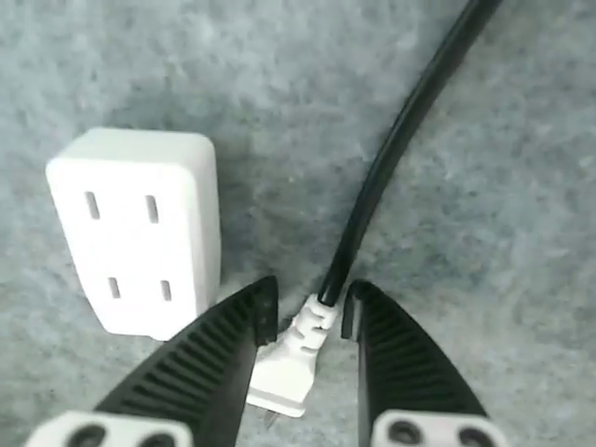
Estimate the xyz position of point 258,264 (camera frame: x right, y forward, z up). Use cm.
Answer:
(-1.1, 13.0, -1.4)

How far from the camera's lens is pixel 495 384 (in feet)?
0.481

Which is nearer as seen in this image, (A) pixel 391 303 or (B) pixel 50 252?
(A) pixel 391 303

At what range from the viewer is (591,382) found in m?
0.142

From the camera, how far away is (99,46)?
0.333 ft

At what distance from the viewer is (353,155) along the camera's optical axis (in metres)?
0.112

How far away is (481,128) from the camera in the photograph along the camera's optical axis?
106 millimetres

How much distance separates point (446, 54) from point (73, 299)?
0.433 ft

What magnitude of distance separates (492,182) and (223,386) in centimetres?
8.4

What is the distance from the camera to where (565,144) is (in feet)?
0.350

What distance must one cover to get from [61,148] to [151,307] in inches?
1.95

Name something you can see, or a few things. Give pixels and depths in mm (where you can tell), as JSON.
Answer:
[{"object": "white two-prong plug", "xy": [284, 368], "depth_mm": 137}, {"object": "black cable", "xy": [401, 141]}, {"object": "white outlet block", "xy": [135, 233], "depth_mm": 101}]

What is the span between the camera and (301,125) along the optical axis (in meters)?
0.108

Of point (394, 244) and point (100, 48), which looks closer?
point (100, 48)

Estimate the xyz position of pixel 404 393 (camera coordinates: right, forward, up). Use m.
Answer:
(0.022, 0.085, -0.035)

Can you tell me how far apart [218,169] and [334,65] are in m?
0.041

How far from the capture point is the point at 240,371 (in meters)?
0.101
